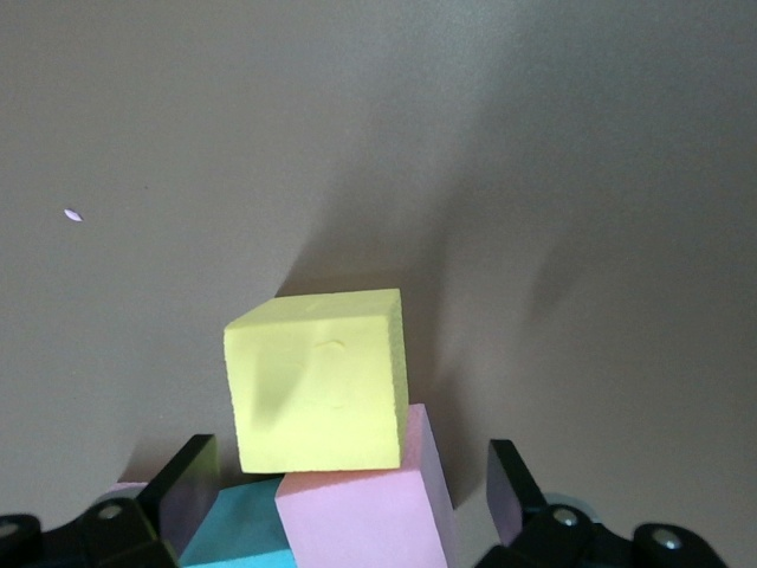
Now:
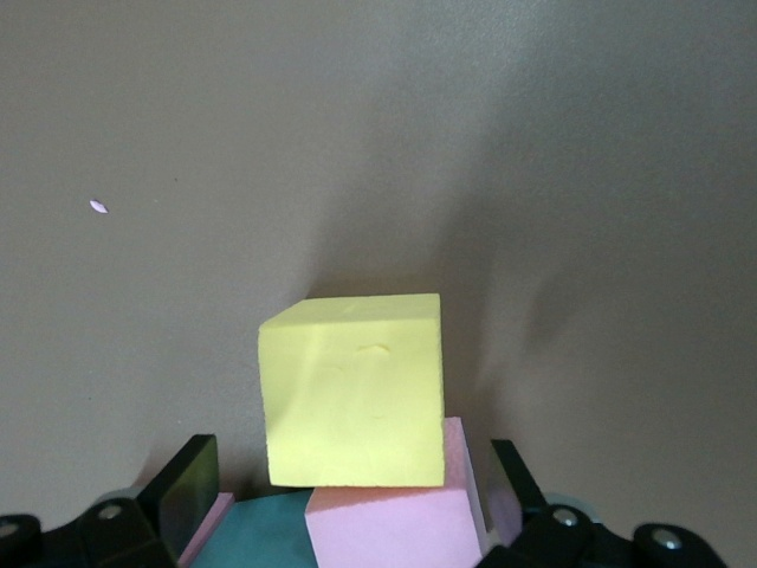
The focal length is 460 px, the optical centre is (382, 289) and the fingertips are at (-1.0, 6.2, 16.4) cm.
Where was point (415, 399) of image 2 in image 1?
[370, 390]
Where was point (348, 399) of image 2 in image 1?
[309, 391]
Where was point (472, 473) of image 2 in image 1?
[435, 455]
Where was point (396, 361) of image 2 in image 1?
[351, 355]
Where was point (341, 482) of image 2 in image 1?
[306, 467]
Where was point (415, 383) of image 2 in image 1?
[370, 375]
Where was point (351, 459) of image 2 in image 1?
[315, 446]
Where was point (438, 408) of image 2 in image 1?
[391, 397]
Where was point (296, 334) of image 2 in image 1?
[258, 333]
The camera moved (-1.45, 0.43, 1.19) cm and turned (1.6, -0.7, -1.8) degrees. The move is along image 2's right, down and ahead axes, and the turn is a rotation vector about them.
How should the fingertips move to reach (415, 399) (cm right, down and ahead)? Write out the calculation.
Match in image 1: (370, 390)
Lens distortion: small
With the camera's turn undone = (370, 390) rotated by (-1.6, 0.7, 1.8) degrees = (372, 403)
Parallax in x = 372 - 415 = -43 px
Pixels from centre = 372 - 382 = -10 px
Depth = (focal length * move right - pixels from centre * move ahead) / parallax = (460 * (-1.45) - (-10) * 1.19) / (-43) = (-667 - (-11.9)) / (-43) = -655.1 / (-43) = 15.2 cm
Right of the camera = (x - centre x) * depth / focal length = (415 - 382) * 15.2 / 460 = 1.1 cm
Down from the camera = (y - centre y) * depth / focal length = (399 - 289) * 15.2 / 460 = 3.6 cm
From the fingertips = (right, down, depth) - fingertips = (1.1, 3.6, 15.2) - (-1.0, 6.2, 16.4) = (2.1, -2.6, -1.2) cm
Between the fingers? no
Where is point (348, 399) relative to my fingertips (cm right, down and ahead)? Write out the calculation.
Match in image 1: (309, 391)
Lens distortion: small
With the camera's turn undone = (309, 391) rotated by (-1.6, 0.7, 1.8) degrees = (311, 402)
Parallax in x = 311 - 348 = -37 px
Pixels from centre = 311 - 382 = -71 px
Depth = (focal length * move right - pixels from centre * move ahead) / parallax = (460 * (-1.45) - (-71) * 1.19) / (-37) = (-667 - (-84.49)) / (-37) = -582.51 / (-37) = 15.7 cm
Right of the camera = (x - centre x) * depth / focal length = (348 - 382) * 15.7 / 460 = -1.2 cm
Down from the camera = (y - centre y) * depth / focal length = (399 - 289) * 15.7 / 460 = 3.8 cm
From the fingertips = (right, down, depth) - fingertips = (-1.2, 3.8, 15.7) - (-1.0, 6.2, 16.4) = (-0.2, -2.4, -0.7) cm
Between the fingers? no
